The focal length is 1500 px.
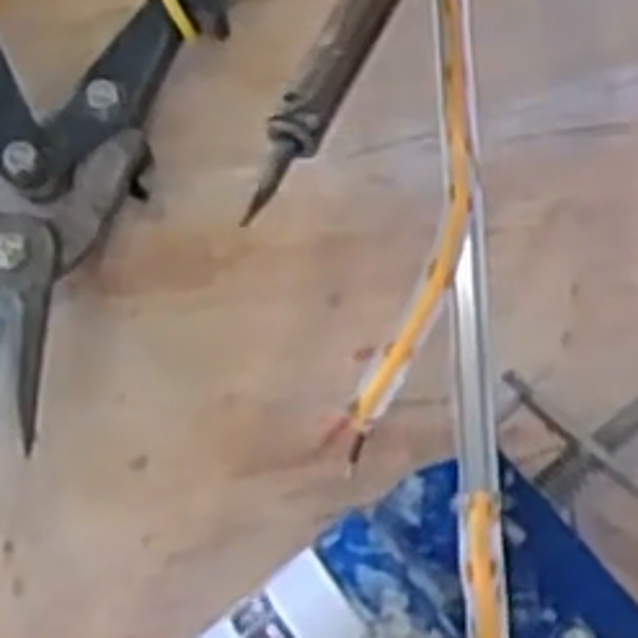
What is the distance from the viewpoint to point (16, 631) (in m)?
0.43

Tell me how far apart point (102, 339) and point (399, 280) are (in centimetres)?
9.1

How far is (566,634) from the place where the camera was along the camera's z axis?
1.262ft

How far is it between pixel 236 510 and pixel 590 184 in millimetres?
143

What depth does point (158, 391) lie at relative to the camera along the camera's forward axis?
0.45 metres

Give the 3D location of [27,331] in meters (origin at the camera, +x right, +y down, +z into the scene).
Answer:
(-0.083, 0.003, 0.438)

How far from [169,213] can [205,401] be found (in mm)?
60

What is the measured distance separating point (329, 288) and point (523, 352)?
6.4 cm

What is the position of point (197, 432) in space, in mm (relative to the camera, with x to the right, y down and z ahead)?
(-35, 33, 448)

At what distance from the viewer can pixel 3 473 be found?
1.467ft

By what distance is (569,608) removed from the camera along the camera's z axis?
387mm

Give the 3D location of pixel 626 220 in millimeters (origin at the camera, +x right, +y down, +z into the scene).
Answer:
(92, -29, 446)

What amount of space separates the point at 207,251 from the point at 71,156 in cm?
5.0

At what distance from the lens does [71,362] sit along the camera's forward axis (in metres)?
0.45

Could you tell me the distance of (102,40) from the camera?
18.83 inches

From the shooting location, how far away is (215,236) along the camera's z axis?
46.4cm

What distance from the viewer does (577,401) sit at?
43.1cm
